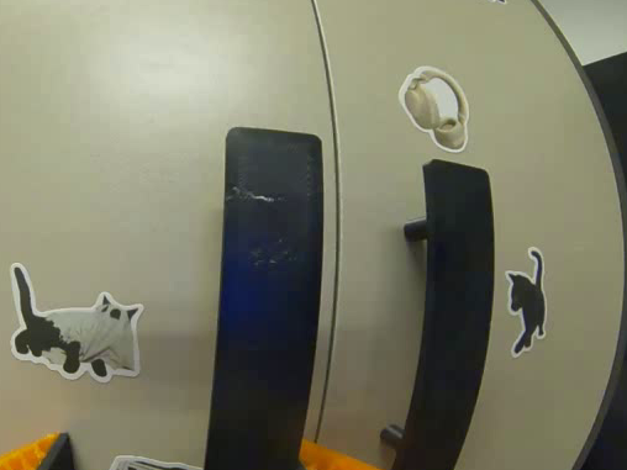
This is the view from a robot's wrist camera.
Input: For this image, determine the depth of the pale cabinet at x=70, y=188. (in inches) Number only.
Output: 5.8
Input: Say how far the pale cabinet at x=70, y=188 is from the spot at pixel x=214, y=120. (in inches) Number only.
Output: 3.0
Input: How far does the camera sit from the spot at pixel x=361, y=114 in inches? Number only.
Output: 8.1
